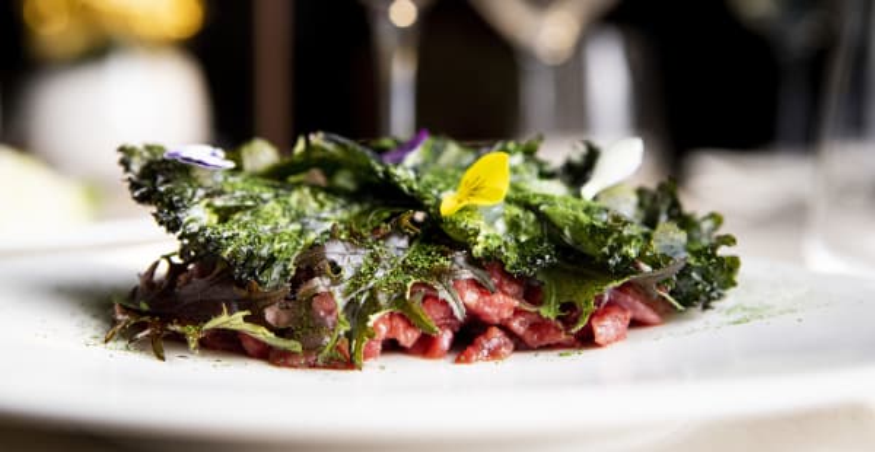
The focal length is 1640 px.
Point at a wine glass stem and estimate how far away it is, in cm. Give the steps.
Position in the image: (395, 75)
Opposite edges: (384, 13), (400, 136)
Apparent size = sqrt((400 - 384)**2 + (136 - 13)**2) = 124 px
True size ~ 5.8 cm
Depth = focal length * true size / apparent size = 1640 * 5.8 / 124 = 76.7 cm
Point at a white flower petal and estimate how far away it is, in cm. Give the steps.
Position in the image: (200, 156)
Opposite edges: (166, 150), (234, 164)
Apparent size = sqrt((234 - 166)**2 + (164 - 150)**2) = 69 px
True size ~ 1.5 cm
Depth = focal length * true size / apparent size = 1640 * 1.5 / 69 = 35.7 cm
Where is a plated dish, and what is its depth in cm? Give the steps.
Position in the image: (410, 248)
Opposite edges: (156, 261), (738, 261)
Apparent size = 738 - 156 = 582 px
True size ~ 12.5 cm
Depth = focal length * true size / apparent size = 1640 * 12.5 / 582 = 35.2 cm
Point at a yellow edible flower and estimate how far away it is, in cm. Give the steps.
Position in the image: (480, 184)
Opposite edges: (441, 215), (509, 159)
Apparent size = sqrt((509 - 441)**2 + (215 - 159)**2) = 88 px
True size ~ 1.9 cm
Depth = focal length * true size / apparent size = 1640 * 1.9 / 88 = 35.4 cm
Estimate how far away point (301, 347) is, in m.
0.332
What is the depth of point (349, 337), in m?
0.333
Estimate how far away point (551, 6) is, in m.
1.043
